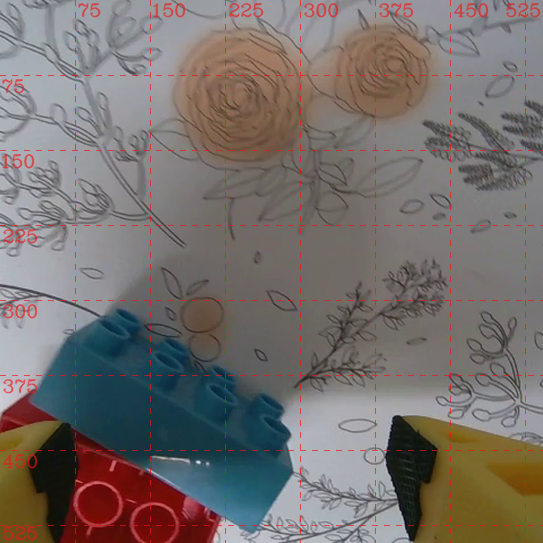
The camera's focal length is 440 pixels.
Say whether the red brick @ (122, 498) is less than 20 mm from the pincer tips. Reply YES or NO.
NO

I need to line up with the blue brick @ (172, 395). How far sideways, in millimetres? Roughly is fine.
left by 14

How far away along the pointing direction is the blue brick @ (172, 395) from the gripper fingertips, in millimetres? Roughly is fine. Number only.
16

